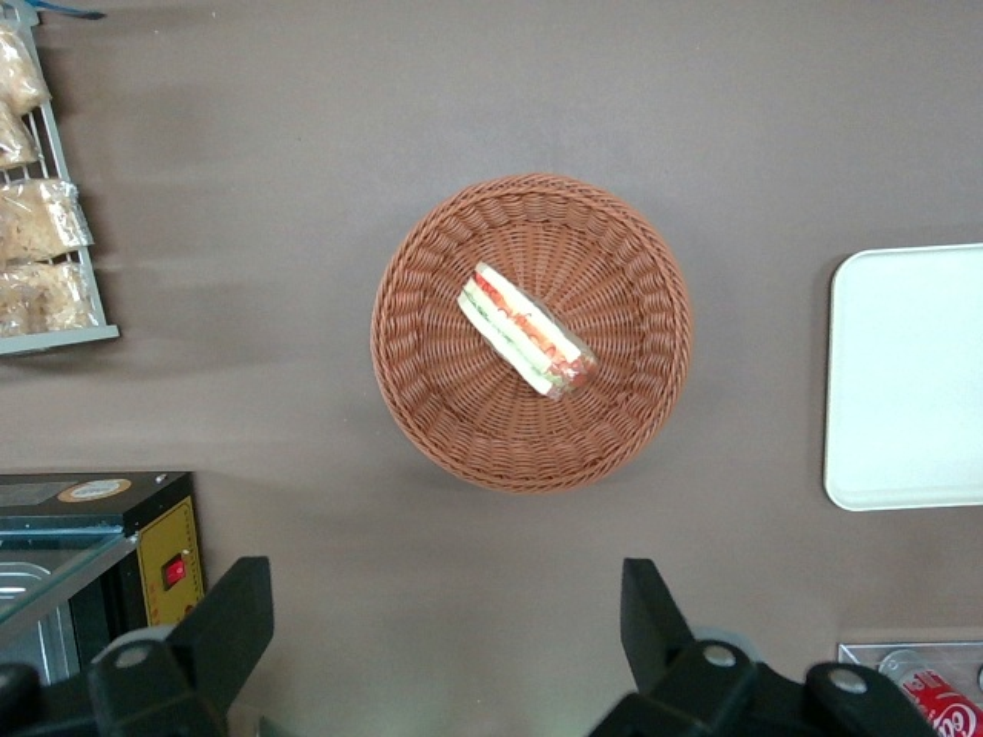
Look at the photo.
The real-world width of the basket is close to 29 cm.
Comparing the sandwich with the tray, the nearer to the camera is the sandwich.
